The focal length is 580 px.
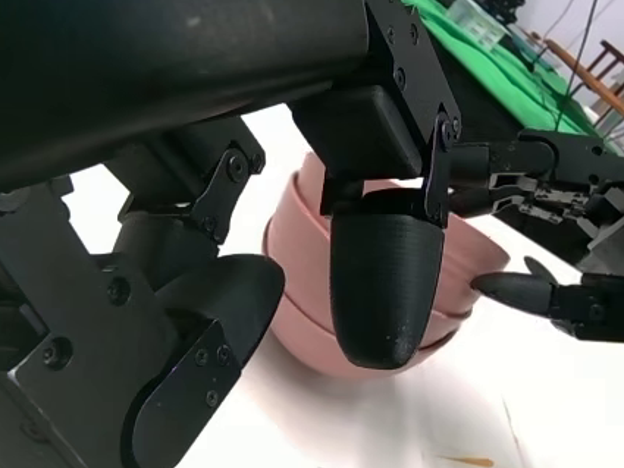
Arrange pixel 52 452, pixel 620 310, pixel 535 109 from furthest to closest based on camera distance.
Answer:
pixel 535 109, pixel 620 310, pixel 52 452

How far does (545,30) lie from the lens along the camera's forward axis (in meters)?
2.005

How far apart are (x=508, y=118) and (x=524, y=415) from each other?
0.687 metres

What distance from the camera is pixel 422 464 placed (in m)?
0.319

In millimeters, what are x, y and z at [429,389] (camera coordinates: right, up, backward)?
(76, -101, -374)

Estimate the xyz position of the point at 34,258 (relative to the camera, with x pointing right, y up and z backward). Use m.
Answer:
(-0.037, -0.003, -0.083)

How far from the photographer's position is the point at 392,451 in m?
0.314

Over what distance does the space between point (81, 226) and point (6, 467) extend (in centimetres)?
22.7

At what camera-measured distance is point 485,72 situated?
0.970 metres

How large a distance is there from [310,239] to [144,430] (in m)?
0.180

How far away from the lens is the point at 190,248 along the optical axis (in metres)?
0.140

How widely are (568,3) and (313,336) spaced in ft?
6.842

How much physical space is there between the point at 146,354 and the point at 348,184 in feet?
0.242

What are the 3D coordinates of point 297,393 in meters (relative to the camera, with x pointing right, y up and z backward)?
(-0.007, -0.083, -0.307)

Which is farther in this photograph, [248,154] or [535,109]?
[535,109]

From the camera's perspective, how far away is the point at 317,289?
277 millimetres

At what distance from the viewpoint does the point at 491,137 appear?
1.003 meters

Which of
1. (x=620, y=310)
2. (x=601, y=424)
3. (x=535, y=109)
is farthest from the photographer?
(x=535, y=109)

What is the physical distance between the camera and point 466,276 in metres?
0.285

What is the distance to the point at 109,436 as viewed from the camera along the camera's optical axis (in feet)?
0.308

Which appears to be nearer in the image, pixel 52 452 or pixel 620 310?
pixel 52 452

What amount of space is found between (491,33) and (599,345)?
2.190ft

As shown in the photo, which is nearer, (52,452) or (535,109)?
(52,452)
